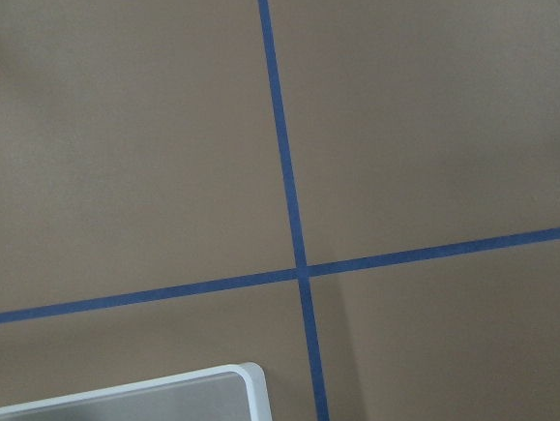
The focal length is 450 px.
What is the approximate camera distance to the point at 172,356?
1.276ft

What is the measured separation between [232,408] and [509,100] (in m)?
0.360

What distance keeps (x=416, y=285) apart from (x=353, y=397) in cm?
10.6

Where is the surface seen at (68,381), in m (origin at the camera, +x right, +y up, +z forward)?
(-0.188, -0.152, 0.395)

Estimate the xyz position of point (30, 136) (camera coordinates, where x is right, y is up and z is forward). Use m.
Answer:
(-0.251, 0.074, 0.450)

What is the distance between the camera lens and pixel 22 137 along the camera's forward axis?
1.480 ft

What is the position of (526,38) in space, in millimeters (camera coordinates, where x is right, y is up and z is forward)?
(225, 157, 413)

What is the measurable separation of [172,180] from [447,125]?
256 mm

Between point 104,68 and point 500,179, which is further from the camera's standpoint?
point 104,68

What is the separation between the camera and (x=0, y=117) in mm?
459

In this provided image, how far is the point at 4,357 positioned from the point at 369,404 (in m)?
0.328

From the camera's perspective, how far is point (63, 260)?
1.375 ft

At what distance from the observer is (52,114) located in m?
0.452

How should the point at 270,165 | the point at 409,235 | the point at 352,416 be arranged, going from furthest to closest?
the point at 270,165 > the point at 409,235 > the point at 352,416

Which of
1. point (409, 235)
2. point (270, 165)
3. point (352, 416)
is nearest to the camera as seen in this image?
point (352, 416)

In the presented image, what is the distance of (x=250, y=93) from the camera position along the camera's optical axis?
433 mm

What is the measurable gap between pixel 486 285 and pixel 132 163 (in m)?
0.336

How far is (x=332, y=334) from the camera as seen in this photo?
378 millimetres

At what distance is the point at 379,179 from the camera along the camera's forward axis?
0.401 meters

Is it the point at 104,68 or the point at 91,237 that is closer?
the point at 91,237

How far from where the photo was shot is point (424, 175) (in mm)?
397

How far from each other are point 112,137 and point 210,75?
114 mm
